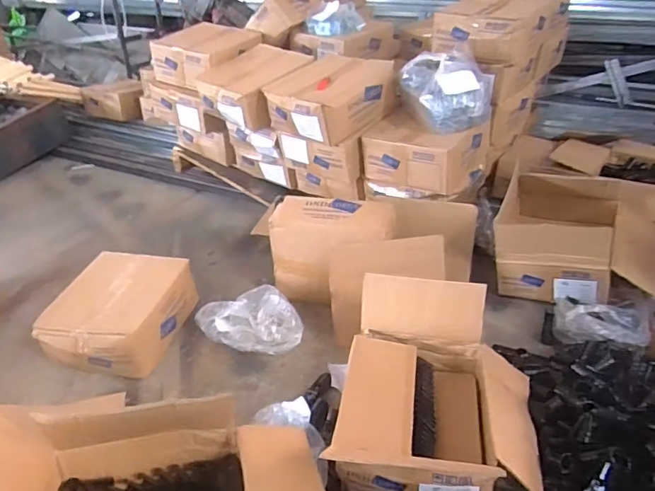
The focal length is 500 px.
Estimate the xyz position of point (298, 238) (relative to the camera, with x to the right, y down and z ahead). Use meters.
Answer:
(-0.077, -0.018, 1.300)

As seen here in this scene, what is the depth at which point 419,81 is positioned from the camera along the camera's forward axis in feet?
4.799

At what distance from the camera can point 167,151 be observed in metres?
2.207

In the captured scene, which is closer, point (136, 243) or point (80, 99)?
point (136, 243)

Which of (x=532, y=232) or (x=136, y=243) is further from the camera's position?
(x=136, y=243)

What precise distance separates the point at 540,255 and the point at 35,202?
193.5 centimetres

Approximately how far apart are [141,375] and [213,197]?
0.974 metres

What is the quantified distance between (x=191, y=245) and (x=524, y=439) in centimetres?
119.7

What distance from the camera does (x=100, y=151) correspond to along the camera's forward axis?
2544 millimetres

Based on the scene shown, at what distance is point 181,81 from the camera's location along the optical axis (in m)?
1.815

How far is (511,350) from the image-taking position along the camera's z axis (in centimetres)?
121.9

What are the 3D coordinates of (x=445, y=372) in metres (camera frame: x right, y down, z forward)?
(0.261, 0.279, 1.096)

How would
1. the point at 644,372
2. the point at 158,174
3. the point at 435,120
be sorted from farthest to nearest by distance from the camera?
the point at 158,174
the point at 435,120
the point at 644,372

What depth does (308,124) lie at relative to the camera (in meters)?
1.449

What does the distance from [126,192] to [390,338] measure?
1388mm

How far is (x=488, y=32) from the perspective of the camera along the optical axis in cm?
156.5

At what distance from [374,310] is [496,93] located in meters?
0.947

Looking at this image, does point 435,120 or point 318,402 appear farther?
point 435,120

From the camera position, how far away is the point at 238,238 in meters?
1.687

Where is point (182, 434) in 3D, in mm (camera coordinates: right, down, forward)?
(-268, 348, 917)

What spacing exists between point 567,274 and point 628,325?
18.7cm

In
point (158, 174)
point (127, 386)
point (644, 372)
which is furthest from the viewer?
point (158, 174)

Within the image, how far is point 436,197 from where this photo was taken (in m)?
1.439
